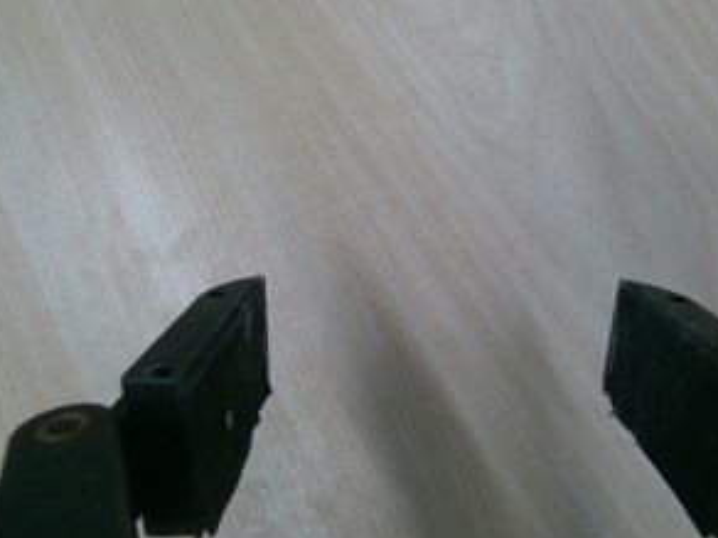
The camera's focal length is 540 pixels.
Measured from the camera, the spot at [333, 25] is 14.7 centimetres away.
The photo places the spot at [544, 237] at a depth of 13.2 centimetres.
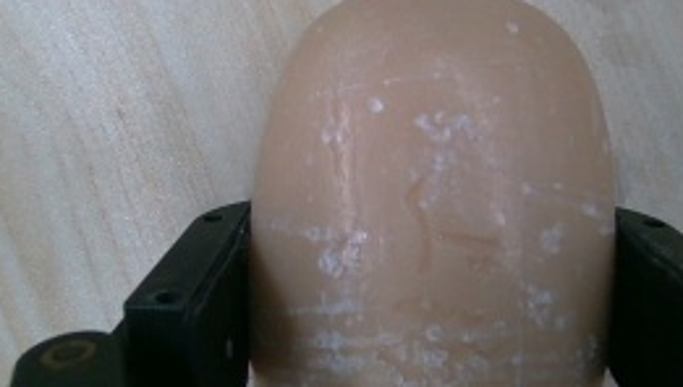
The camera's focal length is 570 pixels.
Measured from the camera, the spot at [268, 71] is 10.7 centimetres away.
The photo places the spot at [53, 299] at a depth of 11.0 centimetres.
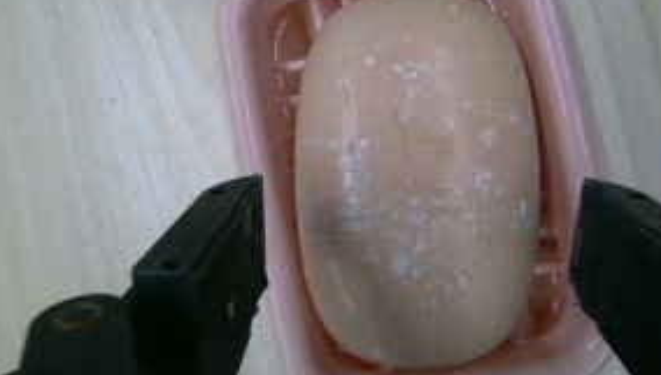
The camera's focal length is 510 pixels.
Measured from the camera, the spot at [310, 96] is 11.9 centimetres away.
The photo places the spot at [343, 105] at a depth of 11.4 centimetres.
